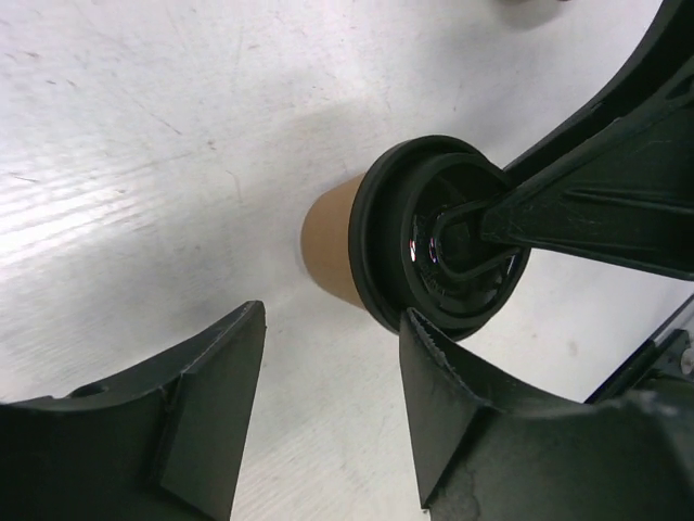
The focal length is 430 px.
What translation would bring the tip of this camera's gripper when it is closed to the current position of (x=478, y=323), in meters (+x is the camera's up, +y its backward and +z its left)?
(-0.007, -0.029, -0.061)

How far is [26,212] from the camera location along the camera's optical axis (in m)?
0.18

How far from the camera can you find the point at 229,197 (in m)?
0.23

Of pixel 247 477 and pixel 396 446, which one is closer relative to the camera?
pixel 247 477

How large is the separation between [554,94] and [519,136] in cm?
5.9

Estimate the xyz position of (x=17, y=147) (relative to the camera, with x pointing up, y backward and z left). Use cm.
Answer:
(5.1, -18.2, 14.1)

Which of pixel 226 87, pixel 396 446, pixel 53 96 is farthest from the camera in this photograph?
pixel 396 446

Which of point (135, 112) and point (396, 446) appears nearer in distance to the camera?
point (135, 112)

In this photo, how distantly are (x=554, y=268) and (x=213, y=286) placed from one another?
11.30 inches

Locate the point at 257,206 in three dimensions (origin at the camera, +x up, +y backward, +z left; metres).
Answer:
(0.032, -0.235, 0.048)

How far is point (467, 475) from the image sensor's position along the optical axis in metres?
0.07

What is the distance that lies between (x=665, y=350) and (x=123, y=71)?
552 mm

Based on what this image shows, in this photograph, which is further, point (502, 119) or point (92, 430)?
point (502, 119)

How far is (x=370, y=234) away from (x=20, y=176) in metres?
0.15

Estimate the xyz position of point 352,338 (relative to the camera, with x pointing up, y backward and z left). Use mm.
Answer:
(-46, -269, -5)

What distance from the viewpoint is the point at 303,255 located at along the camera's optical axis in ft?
0.81

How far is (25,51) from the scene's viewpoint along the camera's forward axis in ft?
0.59

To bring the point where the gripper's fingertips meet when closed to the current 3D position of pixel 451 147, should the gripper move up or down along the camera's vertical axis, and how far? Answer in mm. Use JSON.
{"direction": "up", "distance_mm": 68}

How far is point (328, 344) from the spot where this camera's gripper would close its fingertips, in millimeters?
115

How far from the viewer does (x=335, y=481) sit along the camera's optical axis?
0.878ft

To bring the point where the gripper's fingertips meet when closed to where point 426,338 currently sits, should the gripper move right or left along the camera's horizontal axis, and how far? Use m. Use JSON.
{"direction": "right", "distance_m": 0.026}

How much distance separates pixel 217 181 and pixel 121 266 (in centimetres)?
6.3

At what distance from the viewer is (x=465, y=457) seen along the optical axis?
70 millimetres

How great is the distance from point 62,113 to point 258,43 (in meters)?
0.10

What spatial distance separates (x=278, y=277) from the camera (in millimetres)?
243

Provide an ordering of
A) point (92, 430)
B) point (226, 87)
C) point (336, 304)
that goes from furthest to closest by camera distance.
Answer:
point (336, 304), point (226, 87), point (92, 430)

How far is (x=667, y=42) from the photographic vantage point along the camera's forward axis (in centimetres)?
16.8
